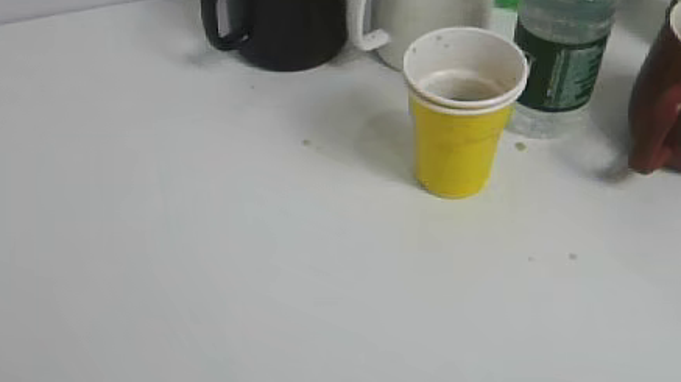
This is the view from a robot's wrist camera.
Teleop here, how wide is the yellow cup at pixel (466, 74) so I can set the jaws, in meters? 0.056 meters
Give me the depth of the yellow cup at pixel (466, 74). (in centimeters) 47.8 centimeters
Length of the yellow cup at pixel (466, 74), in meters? 0.099 meters
